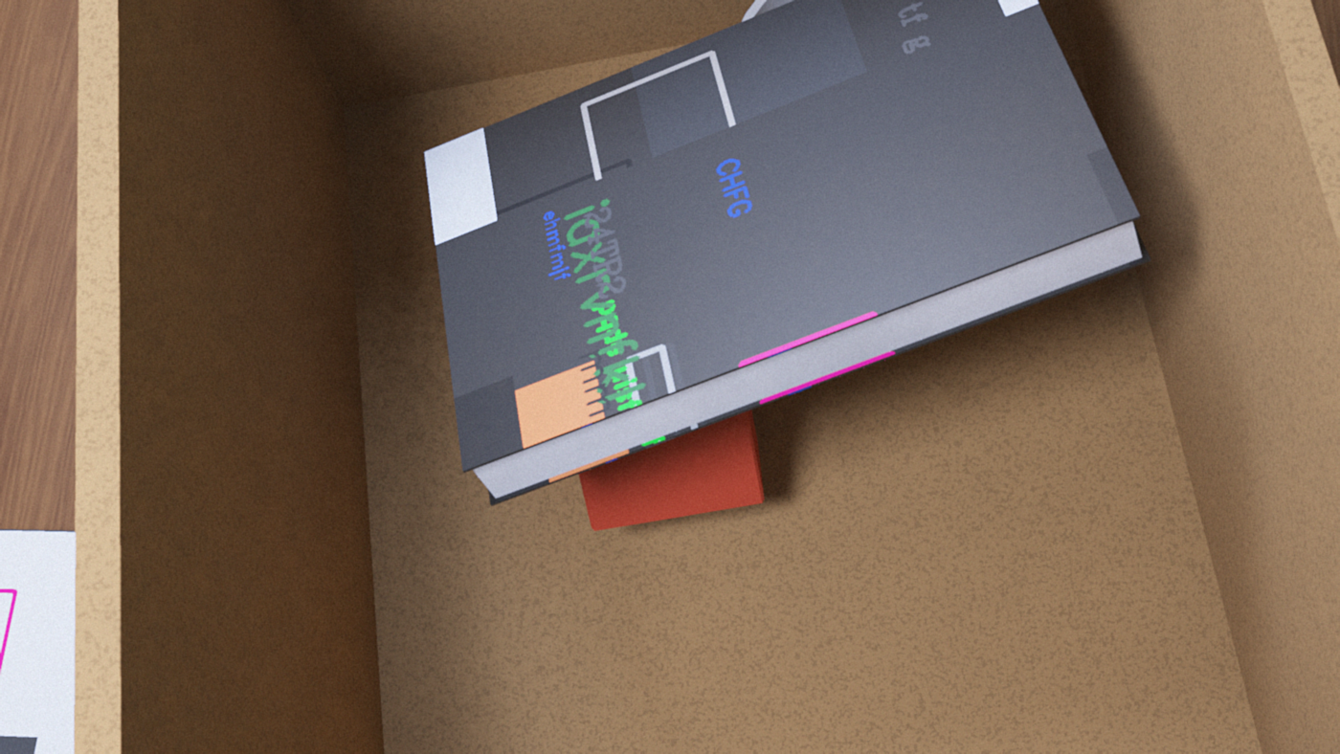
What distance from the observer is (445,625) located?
62.7cm

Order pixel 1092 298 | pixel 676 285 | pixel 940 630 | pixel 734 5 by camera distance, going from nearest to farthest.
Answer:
pixel 676 285 < pixel 940 630 < pixel 1092 298 < pixel 734 5

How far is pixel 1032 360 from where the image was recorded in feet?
2.089

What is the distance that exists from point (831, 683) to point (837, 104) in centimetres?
18.8

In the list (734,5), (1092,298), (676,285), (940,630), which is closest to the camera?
(676,285)

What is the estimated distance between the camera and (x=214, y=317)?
512 millimetres

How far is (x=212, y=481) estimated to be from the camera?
1.597 ft

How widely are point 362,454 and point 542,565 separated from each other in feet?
0.255

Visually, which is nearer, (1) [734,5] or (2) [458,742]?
(2) [458,742]

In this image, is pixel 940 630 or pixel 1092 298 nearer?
pixel 940 630

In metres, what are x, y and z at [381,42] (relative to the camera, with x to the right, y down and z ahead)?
(-0.107, -0.124, 0.682)

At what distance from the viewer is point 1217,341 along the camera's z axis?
539 millimetres

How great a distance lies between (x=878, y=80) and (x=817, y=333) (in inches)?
3.68

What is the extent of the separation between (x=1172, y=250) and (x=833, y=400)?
12.8 centimetres

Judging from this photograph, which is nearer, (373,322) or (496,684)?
(496,684)

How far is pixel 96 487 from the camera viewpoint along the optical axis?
42.2cm

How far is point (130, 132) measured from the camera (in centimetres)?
47.0

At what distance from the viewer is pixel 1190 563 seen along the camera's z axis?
0.601m

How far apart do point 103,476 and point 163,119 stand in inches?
4.67

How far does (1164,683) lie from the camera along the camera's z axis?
1.926 ft

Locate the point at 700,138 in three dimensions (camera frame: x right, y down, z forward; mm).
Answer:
(9, -74, 567)

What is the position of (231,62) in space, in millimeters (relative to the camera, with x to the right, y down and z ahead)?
(-136, -98, 572)

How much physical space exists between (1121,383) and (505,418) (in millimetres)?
225
